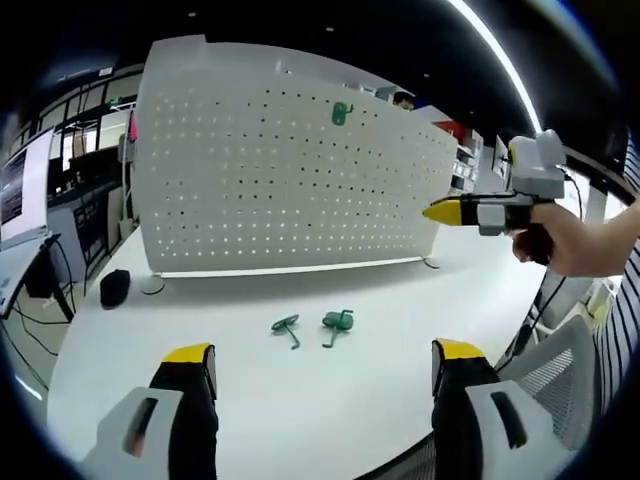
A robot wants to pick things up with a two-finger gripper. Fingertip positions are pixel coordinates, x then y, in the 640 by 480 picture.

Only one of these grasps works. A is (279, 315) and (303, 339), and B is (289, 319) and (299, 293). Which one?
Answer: A

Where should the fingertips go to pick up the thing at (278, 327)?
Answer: [[280, 342], [291, 311]]

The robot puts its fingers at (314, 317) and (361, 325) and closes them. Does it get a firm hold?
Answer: Yes

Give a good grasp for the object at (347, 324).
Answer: [[335, 338], [340, 307]]

